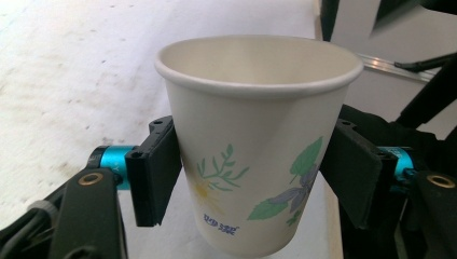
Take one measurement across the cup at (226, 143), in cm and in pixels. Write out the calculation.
Physical size ≈ 8.2 cm
Edge pixels: (196, 218), (271, 36)
Size in pixels = √((271 - 196)² + (218 - 36)²) = 197 px
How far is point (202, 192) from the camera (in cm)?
8.3
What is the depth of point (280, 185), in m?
0.074
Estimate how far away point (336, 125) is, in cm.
9.3
